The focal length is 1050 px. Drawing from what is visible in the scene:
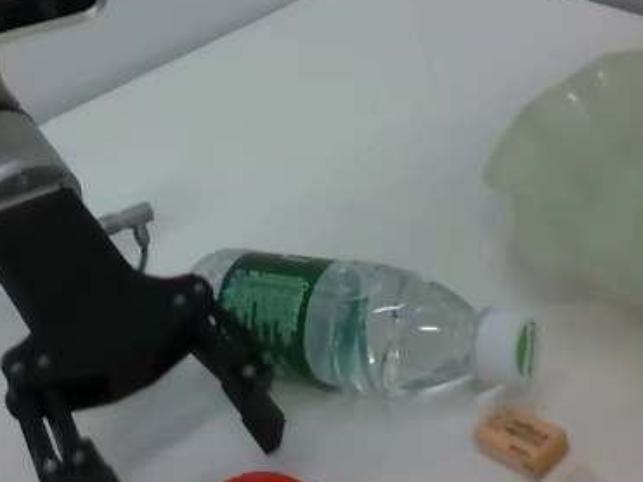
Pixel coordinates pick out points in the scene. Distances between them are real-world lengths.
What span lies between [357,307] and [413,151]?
231mm

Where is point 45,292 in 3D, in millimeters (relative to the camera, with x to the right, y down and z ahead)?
(-110, 20, 414)

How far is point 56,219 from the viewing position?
0.436m

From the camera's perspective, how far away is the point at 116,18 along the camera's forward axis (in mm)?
915

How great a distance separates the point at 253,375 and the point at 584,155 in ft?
0.807

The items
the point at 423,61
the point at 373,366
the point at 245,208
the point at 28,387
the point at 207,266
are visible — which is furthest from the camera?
the point at 423,61

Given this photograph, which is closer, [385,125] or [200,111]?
[385,125]

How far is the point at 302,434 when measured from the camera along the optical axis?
0.497 meters

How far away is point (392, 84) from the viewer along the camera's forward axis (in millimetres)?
777

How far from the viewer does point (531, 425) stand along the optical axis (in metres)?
0.446

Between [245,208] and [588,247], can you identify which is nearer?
[588,247]

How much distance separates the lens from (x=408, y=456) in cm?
46.7

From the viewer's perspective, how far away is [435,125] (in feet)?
2.321

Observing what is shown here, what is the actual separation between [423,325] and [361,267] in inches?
1.64

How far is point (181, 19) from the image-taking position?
940 millimetres

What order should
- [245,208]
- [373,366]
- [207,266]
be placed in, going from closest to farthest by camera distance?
[373,366], [207,266], [245,208]

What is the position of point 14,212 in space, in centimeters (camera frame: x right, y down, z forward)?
(-12.9, -1.2, 43.5)

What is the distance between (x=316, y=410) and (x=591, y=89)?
234mm

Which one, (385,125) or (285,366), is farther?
(385,125)

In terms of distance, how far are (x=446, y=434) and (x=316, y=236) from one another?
0.633ft

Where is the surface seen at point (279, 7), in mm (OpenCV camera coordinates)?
(-39, -219, 976)

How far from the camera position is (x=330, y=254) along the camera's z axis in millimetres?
616

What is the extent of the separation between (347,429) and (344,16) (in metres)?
0.504
